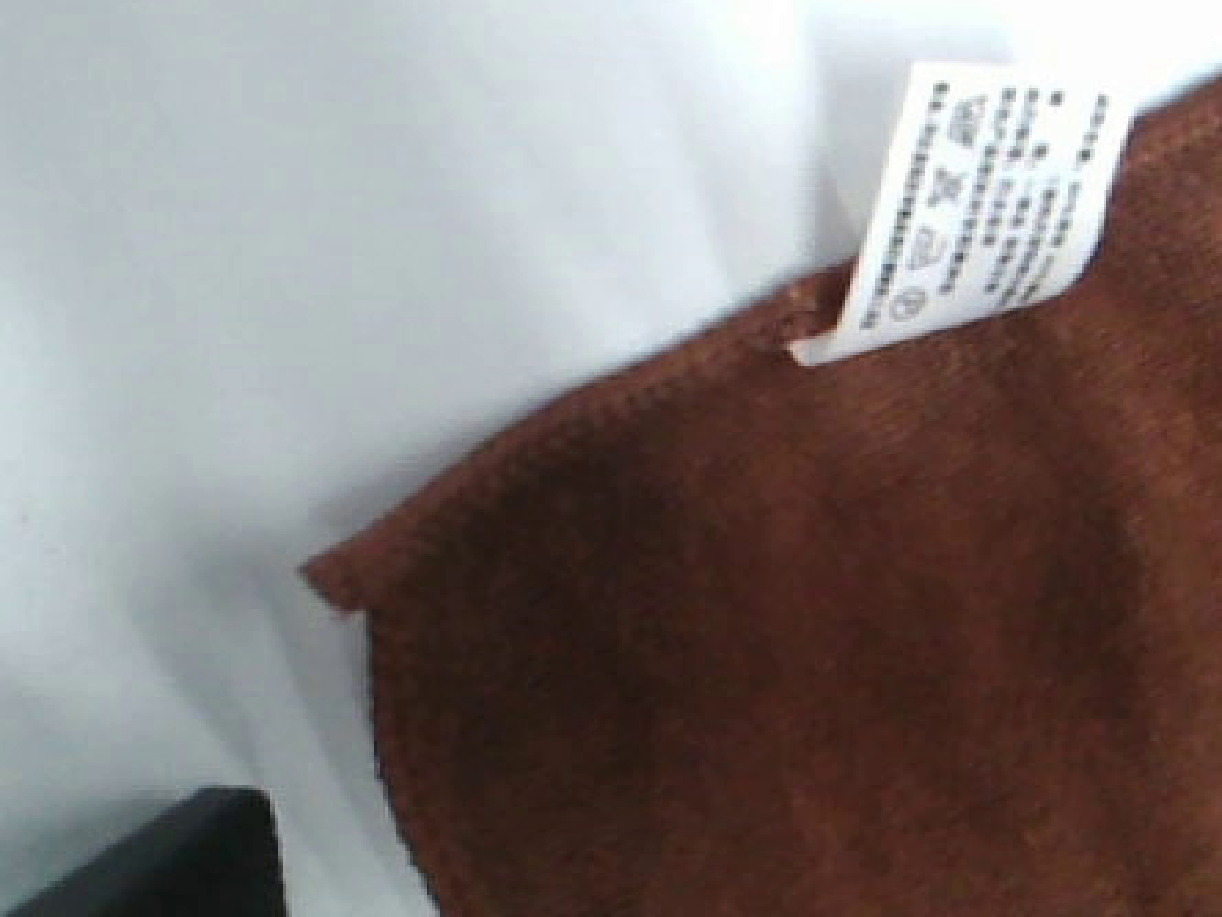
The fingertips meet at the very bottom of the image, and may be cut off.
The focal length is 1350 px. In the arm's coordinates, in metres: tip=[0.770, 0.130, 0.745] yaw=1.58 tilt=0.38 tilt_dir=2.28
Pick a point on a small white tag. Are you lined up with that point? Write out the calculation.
Small white tag: at (986, 227)
Spot straight below the gripper: (733, 821)
Gap right in the picture ≈ 0.022 m
Gap up in the picture ≈ 0.059 m
Picture right, in the arm's axes = (cos(yaw), sin(yaw)) = (cos(1.58), sin(1.58)) = (-0.009, 1.000)
Picture up, in the arm's axes = (-sin(yaw), cos(yaw)) = (-1.000, -0.009)
Move = gap right × picture right + gap up × picture up = 0.022 × (-0.009, 1.000) + 0.059 × (-1.000, -0.009) = (-0.059, 0.021) m
Target = tip + move = (0.770, 0.130) + (-0.059, 0.021) = (0.711, 0.151) m
Length of the move = √((-0.059)² + 0.021²) = 0.063 m
Lined up (within 0.02 m)? 0.063 ≥ 0.02, so no
